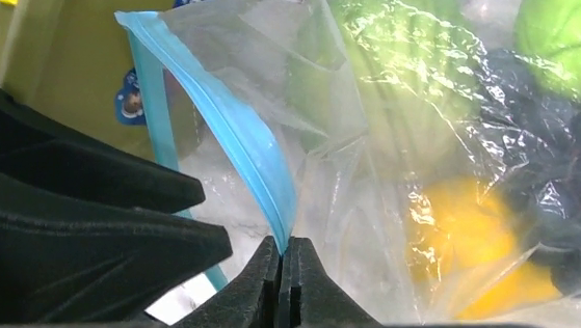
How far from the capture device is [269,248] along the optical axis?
128mm

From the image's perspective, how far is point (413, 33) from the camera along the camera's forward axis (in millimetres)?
204

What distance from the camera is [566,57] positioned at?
6.75 inches

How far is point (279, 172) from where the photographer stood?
0.133 meters

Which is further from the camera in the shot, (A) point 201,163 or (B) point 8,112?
(A) point 201,163

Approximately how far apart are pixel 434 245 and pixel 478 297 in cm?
3.8

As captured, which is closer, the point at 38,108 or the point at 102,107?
the point at 38,108

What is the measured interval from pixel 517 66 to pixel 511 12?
0.027 metres

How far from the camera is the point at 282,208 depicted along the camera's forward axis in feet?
0.428

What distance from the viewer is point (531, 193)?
0.193m

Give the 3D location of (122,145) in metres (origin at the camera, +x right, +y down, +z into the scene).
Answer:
(-0.092, -0.010, 0.251)

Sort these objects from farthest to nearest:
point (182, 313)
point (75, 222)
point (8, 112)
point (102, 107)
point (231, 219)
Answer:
point (182, 313), point (231, 219), point (102, 107), point (8, 112), point (75, 222)

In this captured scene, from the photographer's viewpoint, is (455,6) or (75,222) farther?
(455,6)

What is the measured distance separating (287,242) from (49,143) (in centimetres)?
9.4

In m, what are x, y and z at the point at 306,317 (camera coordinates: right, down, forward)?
(0.003, 0.028, 0.080)

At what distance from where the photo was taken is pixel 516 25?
0.190 metres

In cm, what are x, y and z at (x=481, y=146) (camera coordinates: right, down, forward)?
(8.6, -0.8, 20.0)

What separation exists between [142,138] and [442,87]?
16.3 centimetres

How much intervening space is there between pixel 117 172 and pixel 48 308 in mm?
58

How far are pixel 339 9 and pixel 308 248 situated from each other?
0.129m

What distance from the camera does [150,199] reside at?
0.628 ft

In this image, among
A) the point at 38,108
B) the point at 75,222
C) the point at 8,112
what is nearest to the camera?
the point at 75,222

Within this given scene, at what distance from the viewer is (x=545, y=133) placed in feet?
0.610
